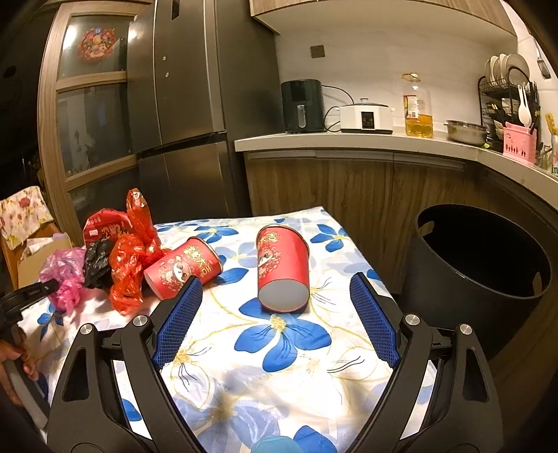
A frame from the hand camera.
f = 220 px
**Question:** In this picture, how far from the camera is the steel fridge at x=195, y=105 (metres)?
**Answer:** I'd say 0.729m.

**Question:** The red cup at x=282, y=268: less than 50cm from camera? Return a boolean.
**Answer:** True

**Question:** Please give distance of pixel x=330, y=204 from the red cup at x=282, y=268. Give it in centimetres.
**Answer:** ~66.5cm

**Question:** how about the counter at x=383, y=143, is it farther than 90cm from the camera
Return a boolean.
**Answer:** False

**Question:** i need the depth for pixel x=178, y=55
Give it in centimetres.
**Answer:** That's 64.7cm.

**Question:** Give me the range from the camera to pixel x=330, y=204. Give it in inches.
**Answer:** About 32.4in from the camera.

